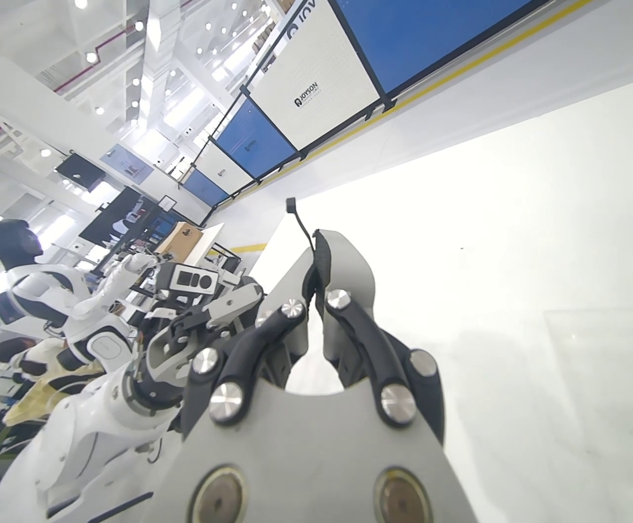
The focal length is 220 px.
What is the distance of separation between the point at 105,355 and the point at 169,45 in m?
5.391

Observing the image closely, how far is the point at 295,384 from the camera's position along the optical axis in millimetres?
338

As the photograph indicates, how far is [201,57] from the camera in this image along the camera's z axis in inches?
174.82

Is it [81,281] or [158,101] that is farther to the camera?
[158,101]

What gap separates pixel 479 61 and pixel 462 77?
0.137m

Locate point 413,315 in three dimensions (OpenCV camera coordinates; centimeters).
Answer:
(10.3, 9.0, 28.1)

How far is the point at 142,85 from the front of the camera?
4.284 m

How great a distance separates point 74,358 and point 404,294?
5.073ft

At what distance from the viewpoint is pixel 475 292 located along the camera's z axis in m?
0.247

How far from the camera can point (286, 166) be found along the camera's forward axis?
3.251 meters

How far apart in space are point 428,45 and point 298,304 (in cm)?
225.9

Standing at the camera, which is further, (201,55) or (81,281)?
(201,55)

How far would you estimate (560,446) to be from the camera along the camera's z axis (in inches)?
6.10

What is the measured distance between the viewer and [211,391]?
63mm

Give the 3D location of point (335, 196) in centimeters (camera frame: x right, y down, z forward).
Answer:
(0.6, -12.9, 58.5)

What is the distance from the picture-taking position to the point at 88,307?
981 millimetres

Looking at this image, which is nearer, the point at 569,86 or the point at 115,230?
the point at 569,86
